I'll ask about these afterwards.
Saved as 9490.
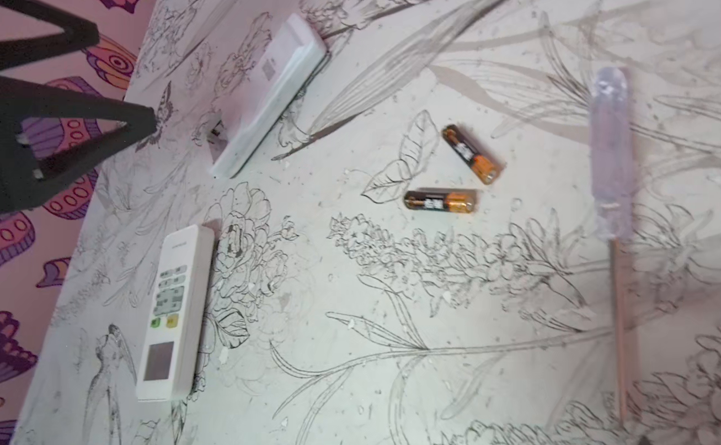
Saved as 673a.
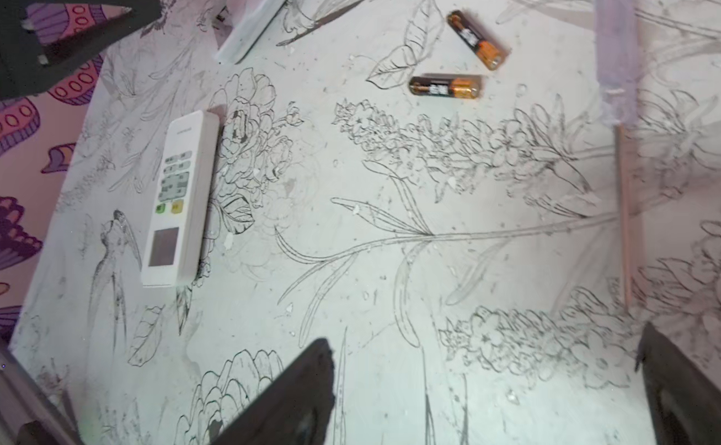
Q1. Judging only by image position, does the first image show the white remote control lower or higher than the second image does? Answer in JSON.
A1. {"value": "lower"}

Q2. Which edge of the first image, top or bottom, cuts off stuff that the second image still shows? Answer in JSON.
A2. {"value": "bottom"}

